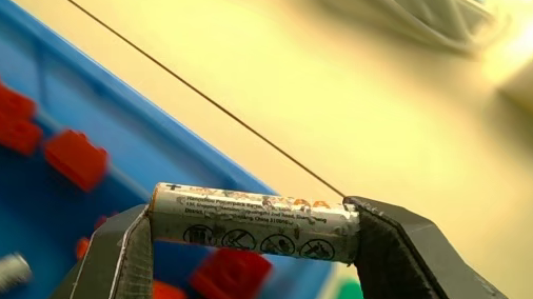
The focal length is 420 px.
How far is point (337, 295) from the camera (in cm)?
15.8
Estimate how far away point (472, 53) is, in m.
0.381
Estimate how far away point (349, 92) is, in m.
0.321
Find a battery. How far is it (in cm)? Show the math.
Position in the image: (256, 222)
Edge pixels: (148, 209), (358, 235)
Apparent size = sqrt((358 - 148)^2 + (235 - 209)^2) = 212 px
Real size ≈ 4.8 cm
Depth = focal length * real size / apparent size = 420 * 4.8 / 212 = 9.5 cm
